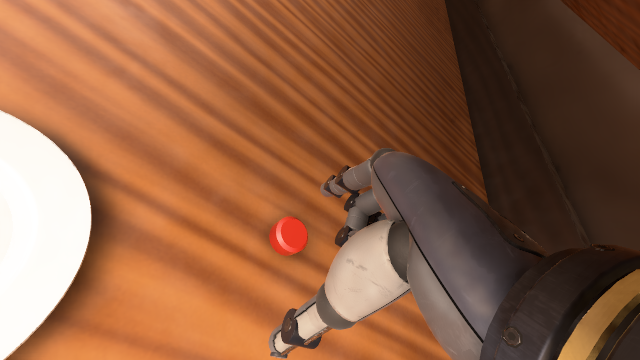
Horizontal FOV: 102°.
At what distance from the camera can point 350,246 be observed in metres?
0.105

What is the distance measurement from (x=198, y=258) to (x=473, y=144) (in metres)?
0.944

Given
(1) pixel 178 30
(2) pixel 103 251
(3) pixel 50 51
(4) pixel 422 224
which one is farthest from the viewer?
(1) pixel 178 30

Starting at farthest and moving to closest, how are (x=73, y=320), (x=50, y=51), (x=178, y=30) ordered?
(x=178, y=30) → (x=50, y=51) → (x=73, y=320)

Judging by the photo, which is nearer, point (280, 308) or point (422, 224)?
point (422, 224)

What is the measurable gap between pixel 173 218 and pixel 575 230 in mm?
756

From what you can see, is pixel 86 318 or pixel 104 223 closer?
pixel 86 318

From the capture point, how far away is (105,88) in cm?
27.4

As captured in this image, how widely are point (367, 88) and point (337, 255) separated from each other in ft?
1.898

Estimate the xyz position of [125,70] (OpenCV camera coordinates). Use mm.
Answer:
(-221, -124, 295)

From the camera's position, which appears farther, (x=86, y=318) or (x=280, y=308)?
(x=280, y=308)

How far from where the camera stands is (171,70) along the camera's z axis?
33.0cm

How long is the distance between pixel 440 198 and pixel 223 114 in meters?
0.322

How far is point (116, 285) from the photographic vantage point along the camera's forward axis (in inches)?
8.41

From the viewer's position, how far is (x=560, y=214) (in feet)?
1.948

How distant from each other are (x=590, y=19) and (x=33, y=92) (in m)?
1.095

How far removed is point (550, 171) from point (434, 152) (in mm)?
291

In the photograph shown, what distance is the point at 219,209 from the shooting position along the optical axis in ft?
0.951

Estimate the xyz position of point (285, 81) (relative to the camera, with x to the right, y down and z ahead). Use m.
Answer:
(-0.060, -0.172, 0.453)

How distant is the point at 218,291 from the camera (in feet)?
0.836

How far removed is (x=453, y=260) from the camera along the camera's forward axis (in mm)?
74

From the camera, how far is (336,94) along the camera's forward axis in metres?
0.531

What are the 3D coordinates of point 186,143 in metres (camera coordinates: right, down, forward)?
(-0.154, -0.042, 0.300)
